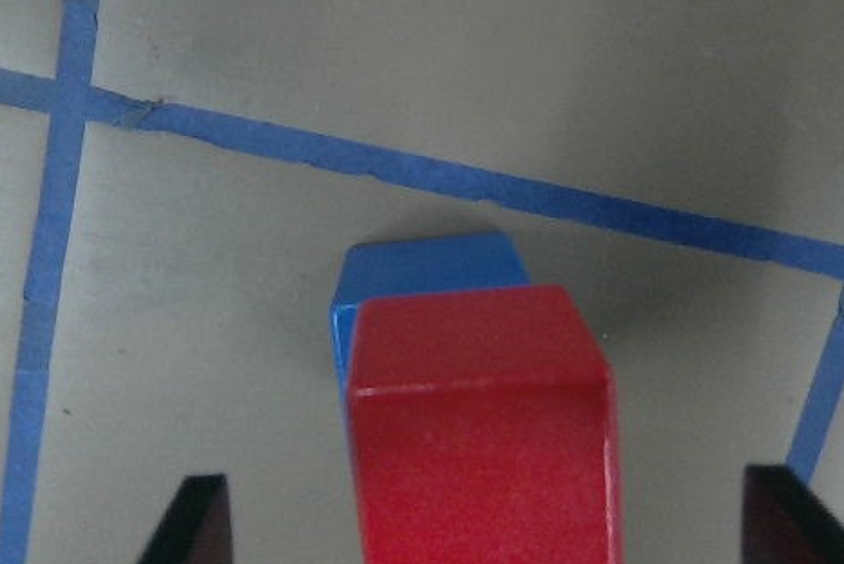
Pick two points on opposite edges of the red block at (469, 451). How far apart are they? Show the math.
Real span: about 4.8 cm
Endpoints: (353, 461), (617, 439)
Span in pixels = sqrt((617 - 353)^2 + (461 - 439)^2) = 265 px
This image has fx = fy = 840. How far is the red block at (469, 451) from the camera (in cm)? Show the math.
Depth = focal length * real span / span in pixels = 840 * 4.8 / 265 = 15.2 cm
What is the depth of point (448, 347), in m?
0.17
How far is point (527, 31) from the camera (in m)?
0.23
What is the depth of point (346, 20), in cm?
23.3
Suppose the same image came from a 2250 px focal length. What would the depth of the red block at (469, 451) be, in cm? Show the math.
Depth = focal length * real span / span in pixels = 2250 * 4.8 / 265 = 40.8 cm
